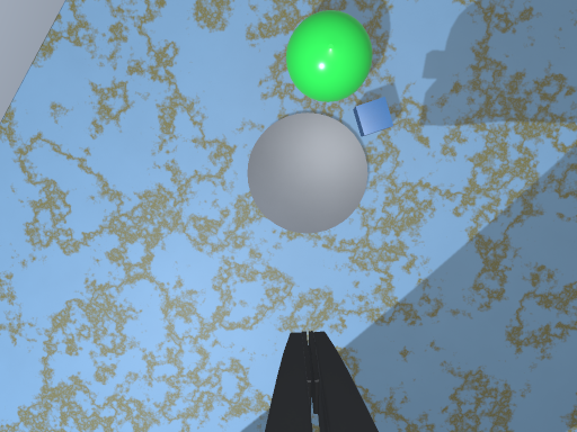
Between the coaster at x=307, y=172 and the ball at x=329, y=55, which is nearer the lens?
Answer:
The ball.
Do you think the cube at x=373, y=116 or the surface at x=200, y=342 is closer to the camera?
Answer:
The cube at x=373, y=116.
How far back from the lens is the surface at x=441, y=190?
Answer:
Around 0.316 m.
